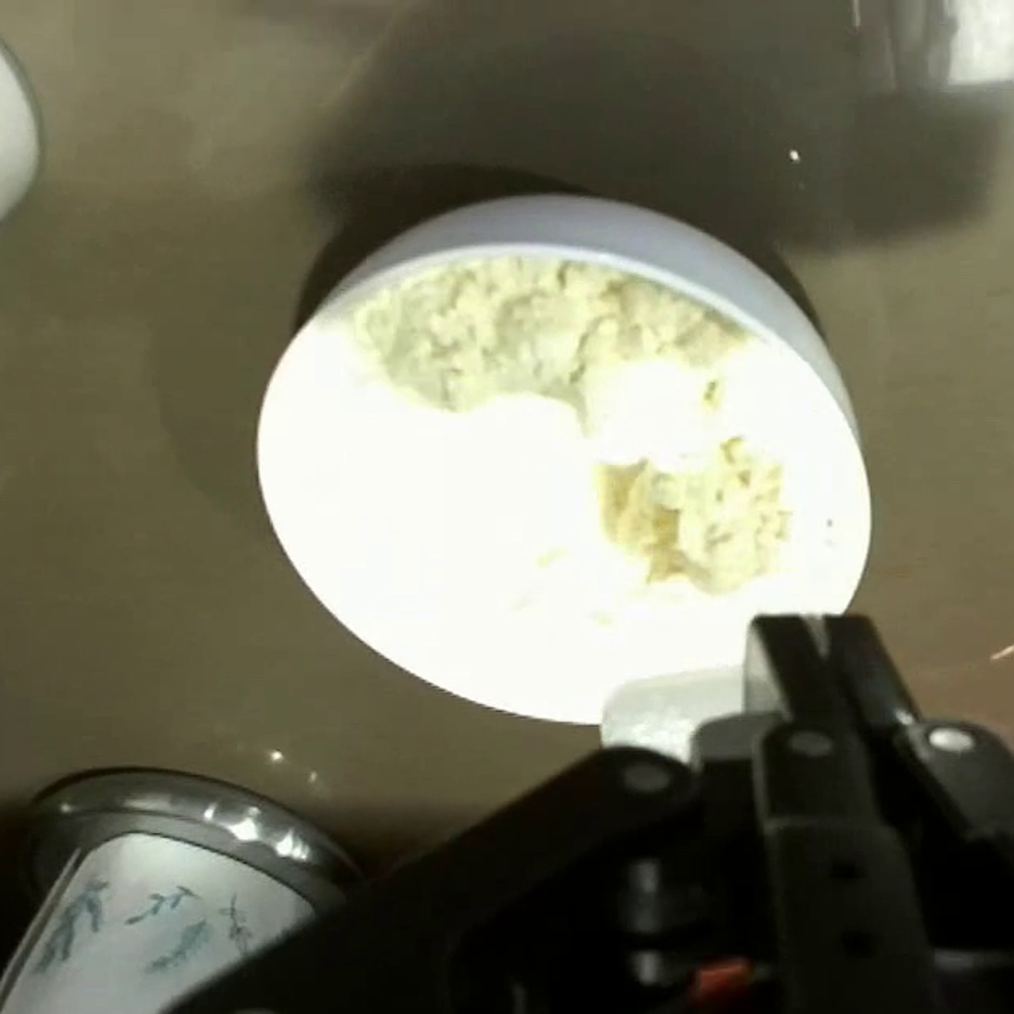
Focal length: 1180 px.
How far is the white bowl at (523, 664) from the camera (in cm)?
33.0
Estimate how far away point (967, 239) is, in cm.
32.1
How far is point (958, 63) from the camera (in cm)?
29.0
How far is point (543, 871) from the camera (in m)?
0.10
